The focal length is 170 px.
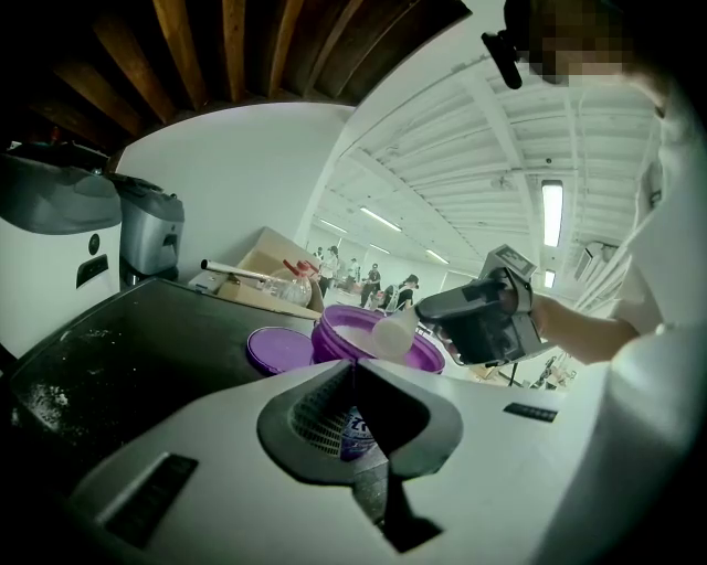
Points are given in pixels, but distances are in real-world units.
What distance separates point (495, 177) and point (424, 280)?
3.295 meters

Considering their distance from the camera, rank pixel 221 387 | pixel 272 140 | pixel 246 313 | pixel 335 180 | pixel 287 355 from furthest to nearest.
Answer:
pixel 335 180, pixel 272 140, pixel 246 313, pixel 287 355, pixel 221 387

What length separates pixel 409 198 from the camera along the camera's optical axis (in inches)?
99.93

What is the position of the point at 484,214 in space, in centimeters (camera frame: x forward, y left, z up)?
(219.4, -212.4, 104.6)

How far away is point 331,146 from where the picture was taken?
1281 millimetres

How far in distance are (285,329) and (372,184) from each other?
3.024 meters

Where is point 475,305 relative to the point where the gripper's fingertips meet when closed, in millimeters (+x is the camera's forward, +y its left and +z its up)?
(54, -131, 24)

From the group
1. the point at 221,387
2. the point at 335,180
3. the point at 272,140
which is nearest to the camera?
the point at 221,387

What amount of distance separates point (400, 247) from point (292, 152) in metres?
3.875

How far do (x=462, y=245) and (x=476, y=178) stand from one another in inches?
94.23

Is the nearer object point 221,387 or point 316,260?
point 221,387

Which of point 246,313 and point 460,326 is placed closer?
point 460,326

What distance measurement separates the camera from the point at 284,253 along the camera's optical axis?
1.253 m

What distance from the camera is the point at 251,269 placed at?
3.338 ft

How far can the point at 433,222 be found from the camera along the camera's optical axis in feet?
10.476

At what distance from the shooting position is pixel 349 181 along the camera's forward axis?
2929mm

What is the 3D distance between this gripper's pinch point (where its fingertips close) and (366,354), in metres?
0.035

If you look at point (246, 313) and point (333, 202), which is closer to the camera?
point (246, 313)

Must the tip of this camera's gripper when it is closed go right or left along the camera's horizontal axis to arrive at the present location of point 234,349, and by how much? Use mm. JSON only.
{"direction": "left", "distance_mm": 236}

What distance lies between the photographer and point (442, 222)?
118.79 inches

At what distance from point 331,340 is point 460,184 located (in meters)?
2.623

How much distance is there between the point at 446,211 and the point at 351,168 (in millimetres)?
1827

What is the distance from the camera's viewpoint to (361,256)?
5017mm

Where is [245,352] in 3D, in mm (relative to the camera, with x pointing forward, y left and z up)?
(277, 207, -143)

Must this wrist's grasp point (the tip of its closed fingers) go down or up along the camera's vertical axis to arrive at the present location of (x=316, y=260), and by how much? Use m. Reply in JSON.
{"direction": "up", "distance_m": 0.218}

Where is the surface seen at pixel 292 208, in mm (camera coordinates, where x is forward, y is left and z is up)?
(1295, 508, 598)

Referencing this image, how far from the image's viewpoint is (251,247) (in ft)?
3.979
